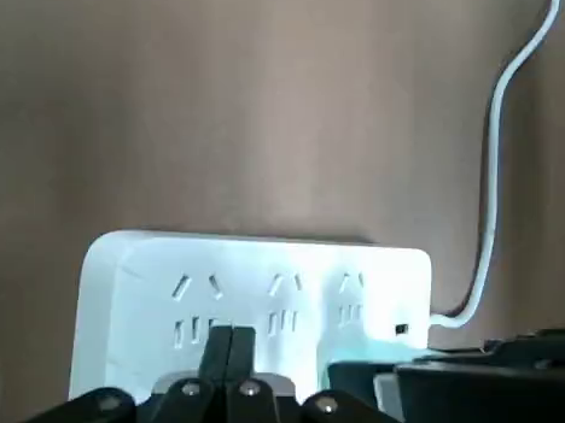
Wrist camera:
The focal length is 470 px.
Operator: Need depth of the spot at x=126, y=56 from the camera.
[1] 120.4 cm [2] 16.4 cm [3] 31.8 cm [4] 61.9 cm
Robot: [2]
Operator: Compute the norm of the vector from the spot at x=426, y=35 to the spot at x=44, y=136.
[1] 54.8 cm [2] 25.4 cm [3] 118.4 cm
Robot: [2]
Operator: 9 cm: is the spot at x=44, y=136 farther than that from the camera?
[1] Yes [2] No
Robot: [1]
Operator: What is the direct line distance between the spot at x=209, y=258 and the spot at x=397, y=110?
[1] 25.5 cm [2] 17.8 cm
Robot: [2]
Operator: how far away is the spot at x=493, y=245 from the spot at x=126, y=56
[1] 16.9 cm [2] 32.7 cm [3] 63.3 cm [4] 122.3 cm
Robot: [2]
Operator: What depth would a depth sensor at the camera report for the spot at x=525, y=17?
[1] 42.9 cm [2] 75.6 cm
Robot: [1]
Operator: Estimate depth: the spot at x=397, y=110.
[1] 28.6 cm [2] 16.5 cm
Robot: [1]
